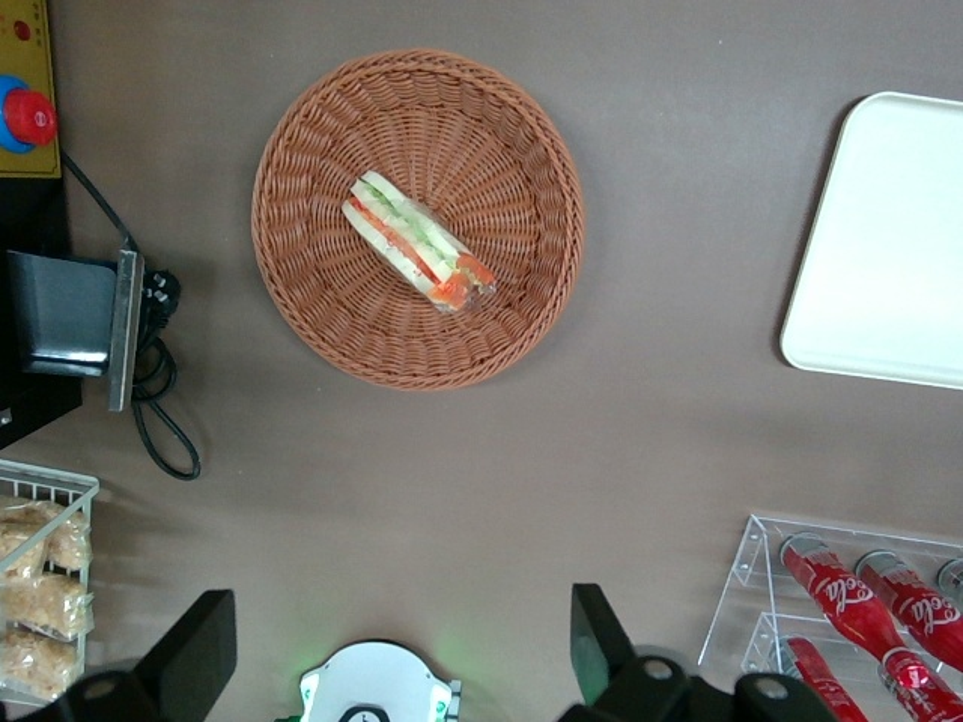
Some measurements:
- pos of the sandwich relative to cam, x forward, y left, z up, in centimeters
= (46.5, 5.3, 9.9)
